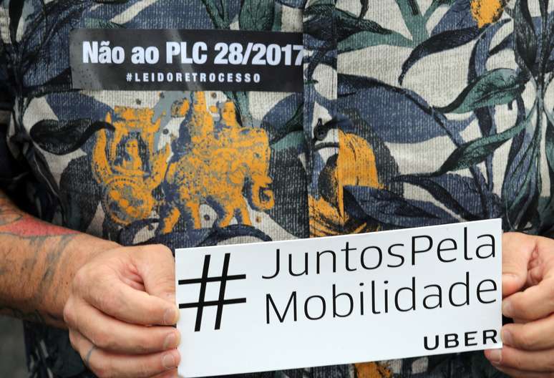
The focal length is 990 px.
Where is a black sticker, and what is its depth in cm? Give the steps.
Position in the image: (186, 61)
Endpoints: (72, 59), (300, 63)
Span in pixels = √((300 − 72)² + (63 − 59)²) = 228 px
True span ≈ 18.7 cm
Depth = focal length × true span ÷ span in pixels = 990 × 18.7 ÷ 228 = 81.2 cm
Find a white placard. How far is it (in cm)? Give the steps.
Position in the image: (338, 299)
Endpoints: (181, 316), (499, 282)
Span in pixels = √((499 − 181)² + (316 − 282)²) = 320 px
True span ≈ 24.7 cm
Depth = focal length × true span ÷ span in pixels = 990 × 24.7 ÷ 320 = 76.4 cm
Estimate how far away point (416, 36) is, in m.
0.805
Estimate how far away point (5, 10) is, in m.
0.823
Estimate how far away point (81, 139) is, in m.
0.824
